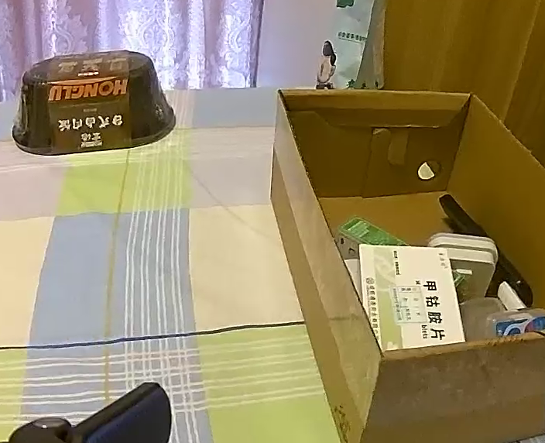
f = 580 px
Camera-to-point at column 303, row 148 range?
About 58.8 cm
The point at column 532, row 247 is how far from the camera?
About 48.4 cm
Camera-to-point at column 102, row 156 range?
About 67.2 cm
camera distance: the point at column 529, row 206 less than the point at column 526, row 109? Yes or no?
Yes
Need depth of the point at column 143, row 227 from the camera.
About 57.5 cm
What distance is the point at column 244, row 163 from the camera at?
About 68.0 cm
